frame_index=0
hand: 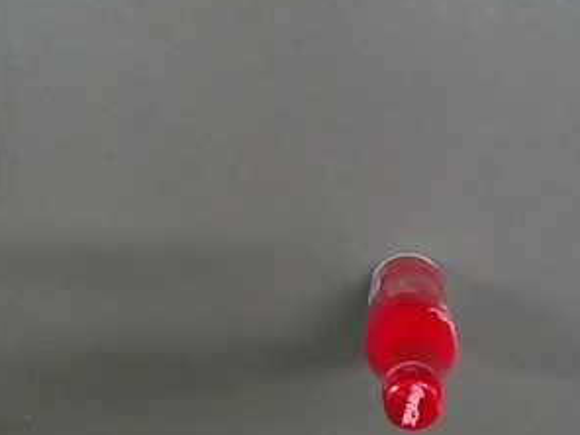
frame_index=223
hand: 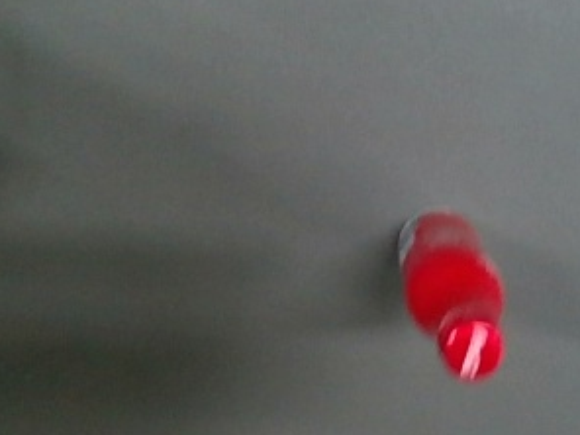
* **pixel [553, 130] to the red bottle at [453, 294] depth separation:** 121 millimeters.
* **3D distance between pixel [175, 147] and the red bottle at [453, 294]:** 229 millimeters.
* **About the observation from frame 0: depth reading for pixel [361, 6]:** 494 millimeters.
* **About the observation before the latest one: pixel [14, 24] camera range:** 525 millimeters.
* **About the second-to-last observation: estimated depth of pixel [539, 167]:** 499 millimeters.
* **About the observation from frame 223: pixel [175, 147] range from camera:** 509 millimeters.
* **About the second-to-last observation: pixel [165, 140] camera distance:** 528 millimeters.
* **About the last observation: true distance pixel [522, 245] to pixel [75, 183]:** 304 millimeters.
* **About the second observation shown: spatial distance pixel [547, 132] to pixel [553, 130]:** 4 millimeters.
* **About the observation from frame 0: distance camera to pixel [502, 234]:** 511 millimeters.
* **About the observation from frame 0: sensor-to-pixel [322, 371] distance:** 548 millimeters.
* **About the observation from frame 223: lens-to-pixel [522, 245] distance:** 501 millimeters.
